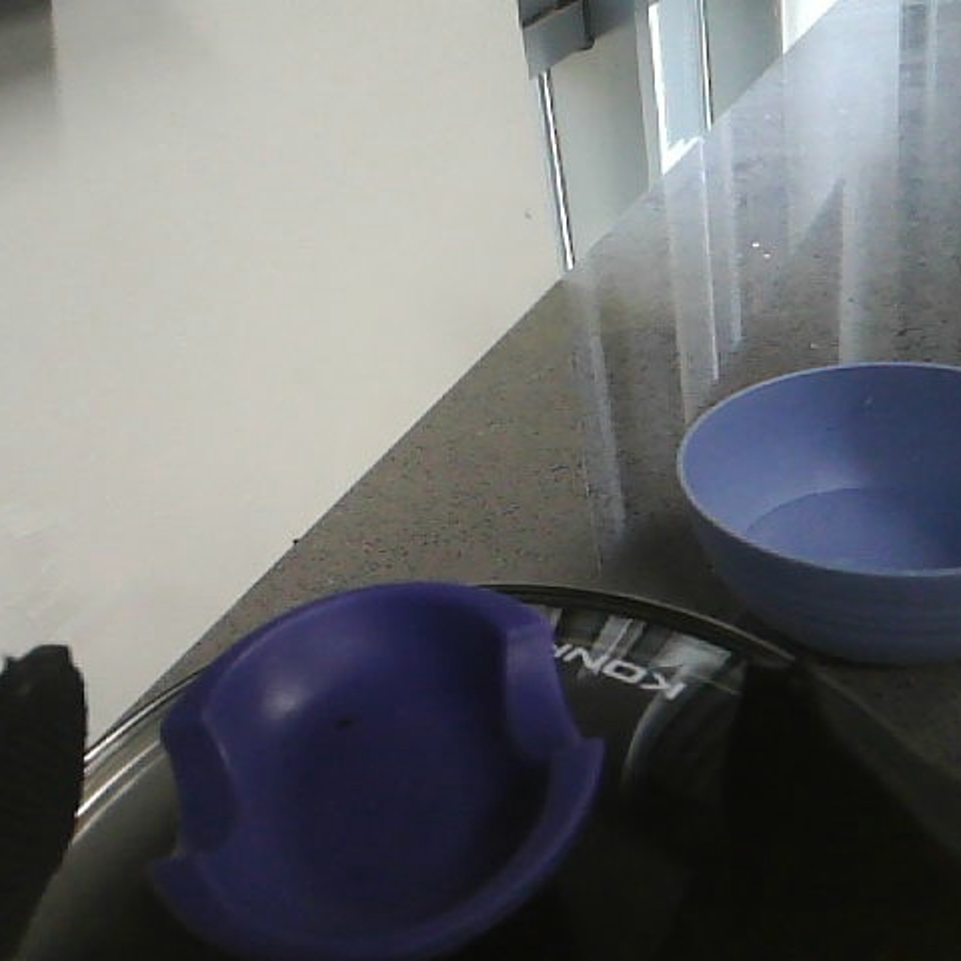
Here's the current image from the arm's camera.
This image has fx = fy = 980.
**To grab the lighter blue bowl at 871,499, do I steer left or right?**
Right

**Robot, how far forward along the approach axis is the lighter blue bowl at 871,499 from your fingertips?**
30.3 cm

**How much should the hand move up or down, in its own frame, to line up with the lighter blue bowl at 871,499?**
Down 10.7 cm

